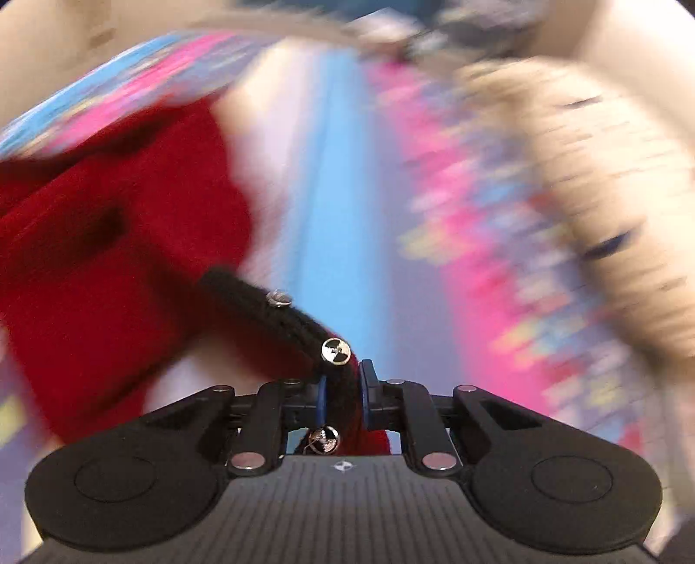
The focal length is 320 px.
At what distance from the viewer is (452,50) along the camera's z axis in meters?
1.483

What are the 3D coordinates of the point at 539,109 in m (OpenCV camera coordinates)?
(0.568, -0.524, 0.709)

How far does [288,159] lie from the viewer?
0.451 m

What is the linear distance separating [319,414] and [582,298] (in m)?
0.525

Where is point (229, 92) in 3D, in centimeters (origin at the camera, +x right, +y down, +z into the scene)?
(-24.7, -42.9, 57.8)

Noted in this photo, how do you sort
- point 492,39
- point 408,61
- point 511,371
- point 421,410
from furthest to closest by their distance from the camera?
point 492,39, point 408,61, point 511,371, point 421,410

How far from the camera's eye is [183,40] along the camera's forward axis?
87.2cm

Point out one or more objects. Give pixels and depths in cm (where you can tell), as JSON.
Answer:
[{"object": "bed", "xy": [348, 217], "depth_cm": 39.7}, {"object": "cardigan", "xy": [109, 269]}]

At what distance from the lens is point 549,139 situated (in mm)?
668

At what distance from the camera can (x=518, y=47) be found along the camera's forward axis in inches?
55.32

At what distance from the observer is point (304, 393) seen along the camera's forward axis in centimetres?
9.4

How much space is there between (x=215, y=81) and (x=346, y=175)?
0.476 m

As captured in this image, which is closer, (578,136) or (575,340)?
(575,340)

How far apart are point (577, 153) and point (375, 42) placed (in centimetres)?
144.2

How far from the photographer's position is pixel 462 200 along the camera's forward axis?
49.6 centimetres

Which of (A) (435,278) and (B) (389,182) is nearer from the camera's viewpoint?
(A) (435,278)

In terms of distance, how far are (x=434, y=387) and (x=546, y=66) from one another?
3.477ft

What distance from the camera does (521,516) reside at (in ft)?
0.124
